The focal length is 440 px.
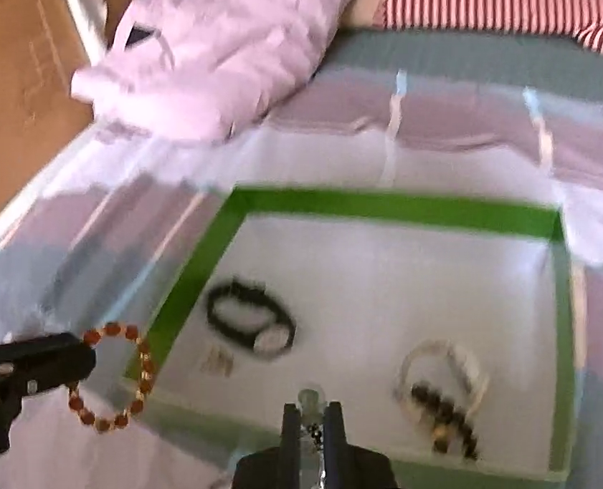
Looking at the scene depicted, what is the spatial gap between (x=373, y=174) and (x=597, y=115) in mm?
347

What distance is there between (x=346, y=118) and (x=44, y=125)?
1.706 feet

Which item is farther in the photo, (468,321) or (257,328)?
(257,328)

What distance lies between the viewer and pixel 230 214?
393 mm

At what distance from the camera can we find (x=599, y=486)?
0.673 feet

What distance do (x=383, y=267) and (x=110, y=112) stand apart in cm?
50.3

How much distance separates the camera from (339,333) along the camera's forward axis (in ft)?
1.13

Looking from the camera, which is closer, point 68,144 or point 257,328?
point 257,328

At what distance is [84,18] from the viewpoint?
0.68 m

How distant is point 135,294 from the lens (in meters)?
0.43

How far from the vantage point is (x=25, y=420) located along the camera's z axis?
0.34 metres

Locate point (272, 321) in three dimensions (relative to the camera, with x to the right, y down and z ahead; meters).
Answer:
(-0.023, 0.062, 0.354)

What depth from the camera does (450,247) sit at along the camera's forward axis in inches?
14.16

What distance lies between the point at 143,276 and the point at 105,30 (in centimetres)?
58.3

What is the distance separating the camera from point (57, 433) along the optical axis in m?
0.33

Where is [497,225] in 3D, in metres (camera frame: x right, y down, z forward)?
(0.155, -0.018, 0.328)

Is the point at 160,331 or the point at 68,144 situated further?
the point at 68,144
